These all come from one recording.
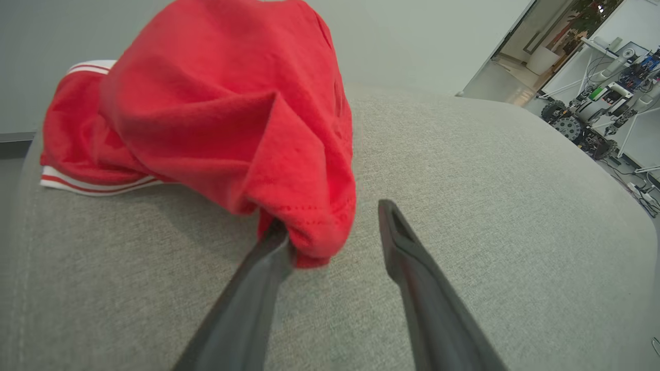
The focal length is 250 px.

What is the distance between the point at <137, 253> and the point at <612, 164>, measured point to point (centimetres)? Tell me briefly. approx 303.3 cm
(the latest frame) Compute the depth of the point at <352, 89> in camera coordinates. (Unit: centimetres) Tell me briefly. Somewhere near 36.5 cm.
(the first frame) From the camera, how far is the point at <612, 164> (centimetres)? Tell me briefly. Maybe 195.3 cm.
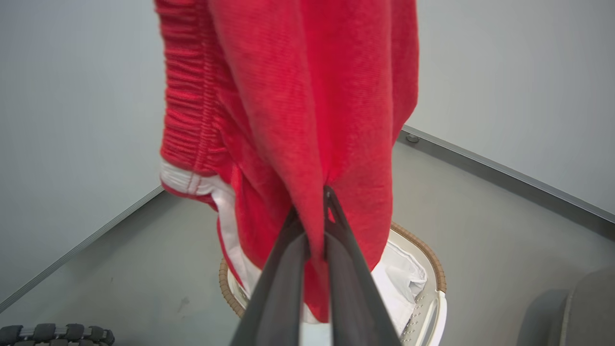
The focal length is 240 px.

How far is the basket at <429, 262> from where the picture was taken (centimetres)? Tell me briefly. 33.8 cm, roughly.
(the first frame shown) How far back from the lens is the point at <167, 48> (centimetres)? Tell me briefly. Estimated at 12.4 cm.
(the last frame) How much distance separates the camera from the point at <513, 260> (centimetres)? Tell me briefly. It's roughly 47.7 cm from the lens.
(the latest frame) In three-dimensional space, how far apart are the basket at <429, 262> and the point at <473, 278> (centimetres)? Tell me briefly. Just about 21.2 cm.
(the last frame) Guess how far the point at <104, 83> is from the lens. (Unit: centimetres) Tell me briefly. The depth is 37.1 cm.
